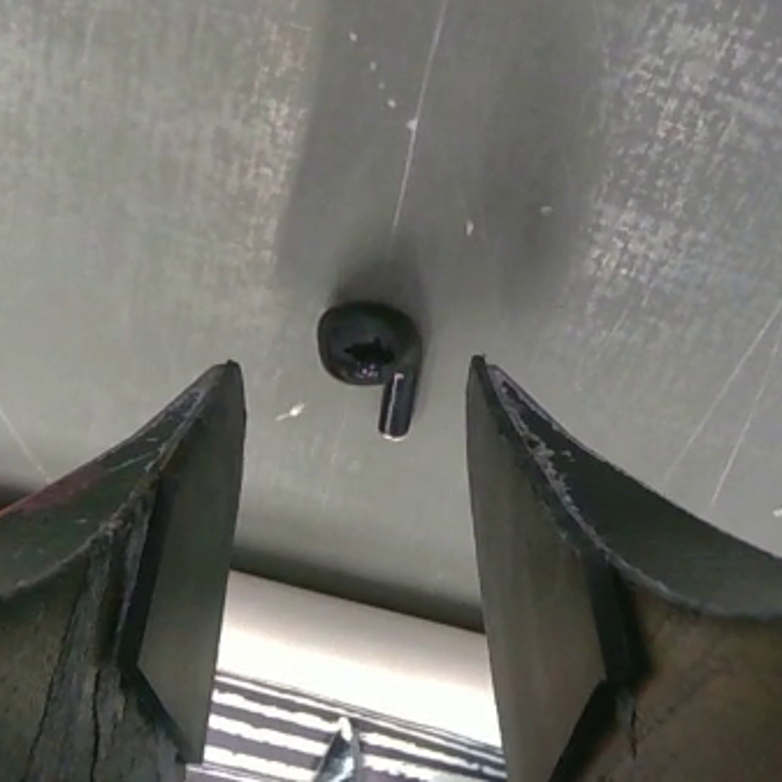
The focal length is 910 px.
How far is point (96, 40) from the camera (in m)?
0.147
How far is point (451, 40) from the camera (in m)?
0.141
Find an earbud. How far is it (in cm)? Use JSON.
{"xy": [370, 344], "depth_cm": 16.0}
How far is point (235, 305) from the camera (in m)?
0.169
